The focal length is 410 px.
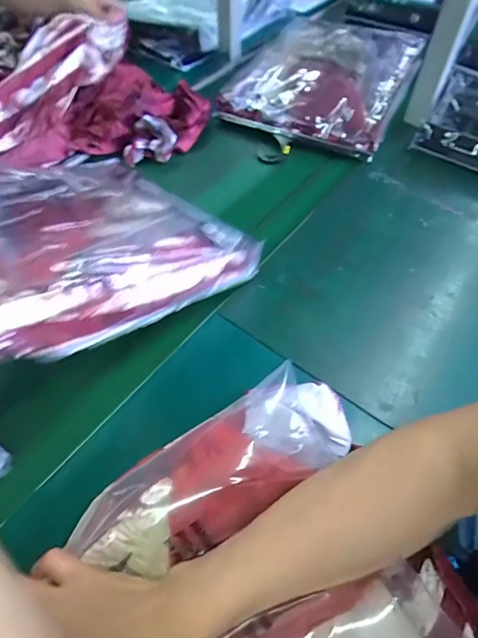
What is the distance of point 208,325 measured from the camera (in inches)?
19.98

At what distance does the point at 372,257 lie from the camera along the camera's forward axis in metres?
0.566

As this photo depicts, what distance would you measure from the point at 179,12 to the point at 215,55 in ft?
0.929

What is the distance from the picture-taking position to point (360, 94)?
2.395 ft

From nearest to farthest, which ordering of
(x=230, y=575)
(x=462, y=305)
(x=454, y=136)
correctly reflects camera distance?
(x=230, y=575)
(x=462, y=305)
(x=454, y=136)

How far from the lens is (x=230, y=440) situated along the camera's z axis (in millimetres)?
354

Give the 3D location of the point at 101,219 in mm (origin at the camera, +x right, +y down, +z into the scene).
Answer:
(-143, -104, 427)

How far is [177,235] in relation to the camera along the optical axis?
18.09 inches

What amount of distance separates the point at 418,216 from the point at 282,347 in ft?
1.047

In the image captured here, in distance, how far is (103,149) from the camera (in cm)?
72.6

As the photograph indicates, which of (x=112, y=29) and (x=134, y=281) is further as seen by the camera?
(x=112, y=29)

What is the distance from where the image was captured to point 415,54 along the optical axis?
0.851 metres

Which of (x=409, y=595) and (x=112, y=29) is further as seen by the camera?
(x=112, y=29)

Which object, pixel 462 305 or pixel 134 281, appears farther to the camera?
pixel 462 305

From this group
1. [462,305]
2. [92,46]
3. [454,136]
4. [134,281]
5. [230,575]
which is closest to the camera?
[230,575]

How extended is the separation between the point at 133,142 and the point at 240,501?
60.8cm

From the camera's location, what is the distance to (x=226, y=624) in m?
0.280

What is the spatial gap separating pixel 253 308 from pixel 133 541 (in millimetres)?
294

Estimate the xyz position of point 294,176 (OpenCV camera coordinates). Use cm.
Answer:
(9.9, -25.0, 72.4)

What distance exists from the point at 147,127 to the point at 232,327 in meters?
0.413

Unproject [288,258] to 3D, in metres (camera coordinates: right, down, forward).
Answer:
(0.068, -0.083, 0.563)

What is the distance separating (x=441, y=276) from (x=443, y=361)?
13.4cm

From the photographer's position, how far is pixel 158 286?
42.4cm
